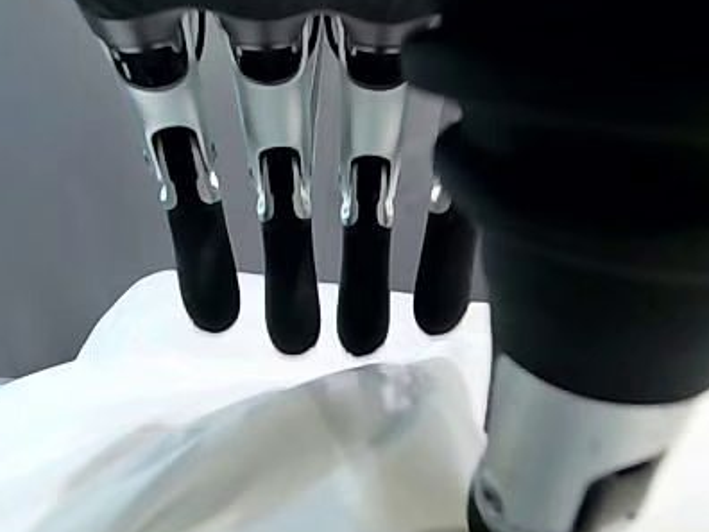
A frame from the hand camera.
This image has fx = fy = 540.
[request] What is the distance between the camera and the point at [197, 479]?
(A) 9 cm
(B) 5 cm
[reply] (A) 9 cm
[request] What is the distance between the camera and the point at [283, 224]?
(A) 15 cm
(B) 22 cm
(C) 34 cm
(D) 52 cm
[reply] (A) 15 cm
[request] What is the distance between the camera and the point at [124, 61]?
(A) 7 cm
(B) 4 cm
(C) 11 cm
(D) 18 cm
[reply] (C) 11 cm
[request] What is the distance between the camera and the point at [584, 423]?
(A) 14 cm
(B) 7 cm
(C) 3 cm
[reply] (B) 7 cm
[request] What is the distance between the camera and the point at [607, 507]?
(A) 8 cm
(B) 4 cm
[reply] (A) 8 cm
